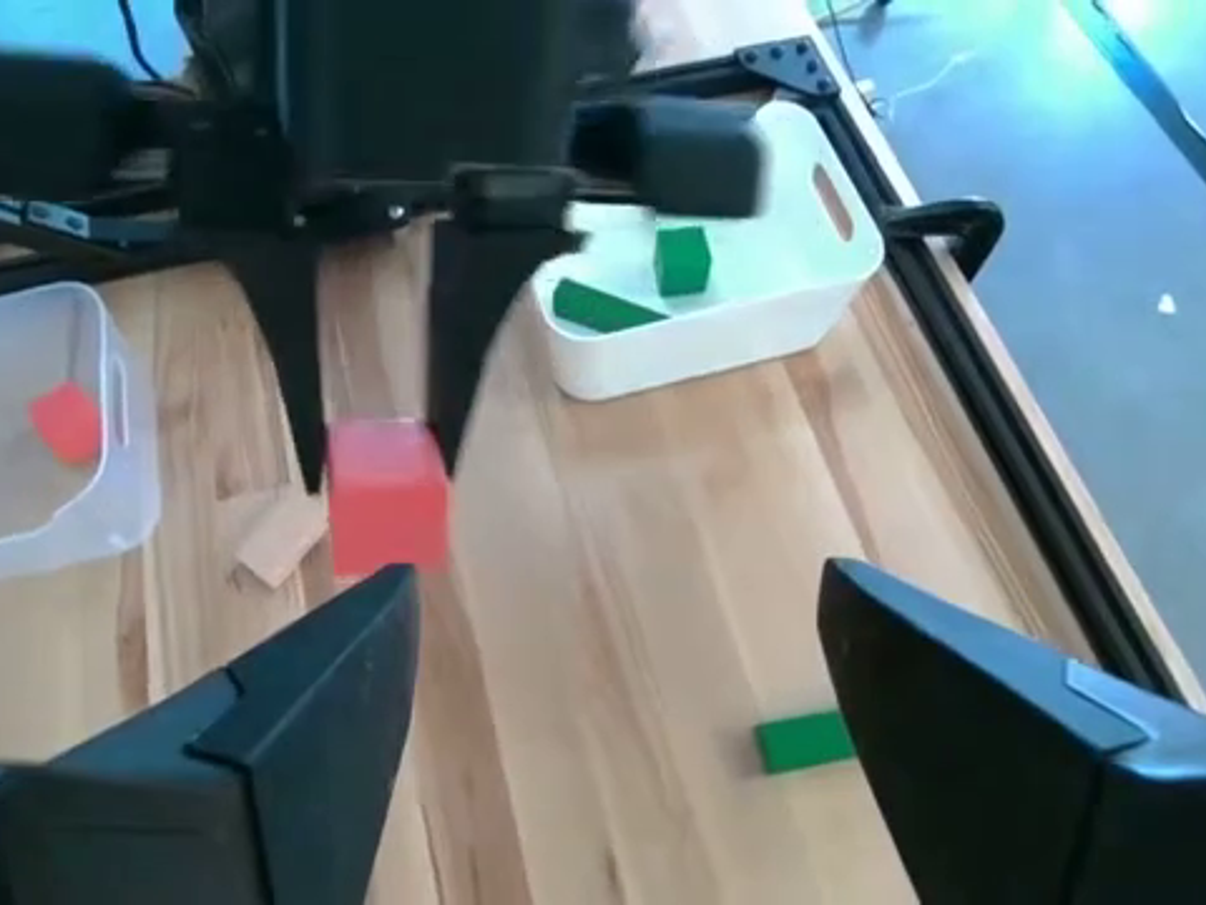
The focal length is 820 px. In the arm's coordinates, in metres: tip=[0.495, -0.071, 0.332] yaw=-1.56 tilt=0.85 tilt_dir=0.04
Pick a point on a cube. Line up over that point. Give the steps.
Cube: pixel (388, 491)
Where the gripper would land: (594, 810)
Error right in the picture ≈ -0.055 m
Error up in the picture ≈ 0.055 m
Picture right, in the arm's axes = (cos(yaw), sin(yaw)) = (cos(-1.56), sin(-1.56)) = (0.011, -1.000)
Picture up, in the arm's axes = (-sin(yaw), cos(yaw)) = (1.000, 0.011)
Move = error right · picture right + error up · picture up = -0.055 · (0.011, -1.000) + 0.055 · (1.000, 0.011) = (0.054, 0.056) m
Target = tip + move = (0.495, -0.071) + (0.054, 0.056) = (0.549, -0.015) m
Length of the move = √(0.054² + 0.056²) = 0.078 m
Already lined up (within 0.02 m)? 0.078 ≥ 0.02, so no
